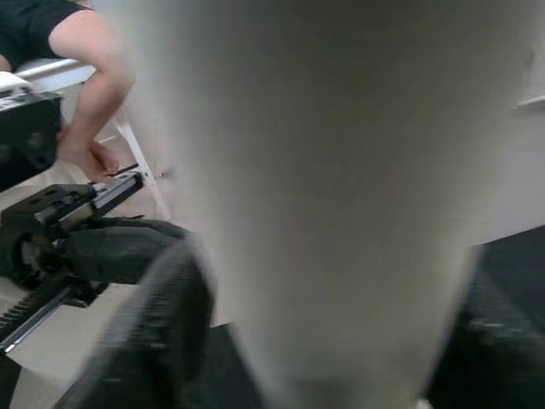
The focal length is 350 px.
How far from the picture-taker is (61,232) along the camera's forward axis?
0.573 ft

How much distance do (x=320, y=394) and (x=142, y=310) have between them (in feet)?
0.116

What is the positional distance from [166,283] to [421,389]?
0.169 feet

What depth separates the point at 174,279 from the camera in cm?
6.6

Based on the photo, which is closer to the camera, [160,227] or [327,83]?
[327,83]

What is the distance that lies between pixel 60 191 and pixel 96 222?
24 mm

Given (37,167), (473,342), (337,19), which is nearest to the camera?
(337,19)

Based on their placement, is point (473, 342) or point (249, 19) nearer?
point (249, 19)

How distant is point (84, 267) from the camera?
18.0 centimetres

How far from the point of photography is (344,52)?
3.6 cm

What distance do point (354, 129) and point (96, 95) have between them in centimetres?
103.3

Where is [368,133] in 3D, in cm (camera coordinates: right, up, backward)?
(1.1, 0.8, -4.0)

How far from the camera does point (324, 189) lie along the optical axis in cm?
4.3

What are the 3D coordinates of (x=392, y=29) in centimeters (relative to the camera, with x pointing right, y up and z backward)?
(1.2, 1.7, -3.4)

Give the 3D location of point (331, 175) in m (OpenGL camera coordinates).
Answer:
(0.007, 0.003, -0.042)

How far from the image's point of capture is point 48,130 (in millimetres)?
172

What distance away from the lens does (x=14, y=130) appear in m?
0.157

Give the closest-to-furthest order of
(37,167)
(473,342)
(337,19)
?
(337,19) → (473,342) → (37,167)

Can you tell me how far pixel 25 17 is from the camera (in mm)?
878

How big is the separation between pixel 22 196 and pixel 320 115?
0.183m

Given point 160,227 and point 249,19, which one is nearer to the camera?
point 249,19

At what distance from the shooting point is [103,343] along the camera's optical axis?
0.185 feet
